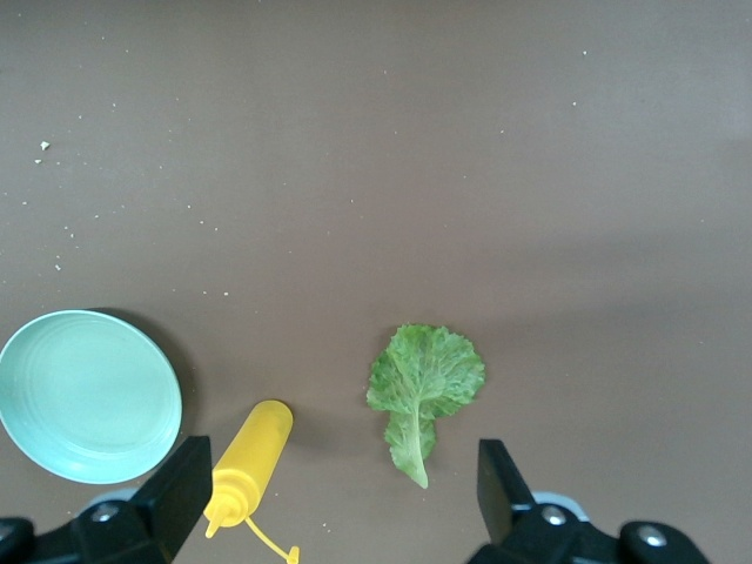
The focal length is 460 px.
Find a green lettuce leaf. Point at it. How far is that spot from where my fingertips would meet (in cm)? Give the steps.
Where the fingertips would meet: pixel (349, 449), depth ≈ 16.4 cm
Green lettuce leaf: pixel (422, 383), depth ≈ 47.0 cm
Forward = object depth - fingertip depth = 47.0 - 16.4 = 30.6 cm
Right of the fingertips ≈ 5.5 cm
Down from the fingertips ≈ 4.3 cm
Distance = √(forward² + right² + down²) = √(30.6² + 5.5² + 4.3²) = 31.4 cm
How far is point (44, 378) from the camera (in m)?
0.493
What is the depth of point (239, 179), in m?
0.450
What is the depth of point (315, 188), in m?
0.450
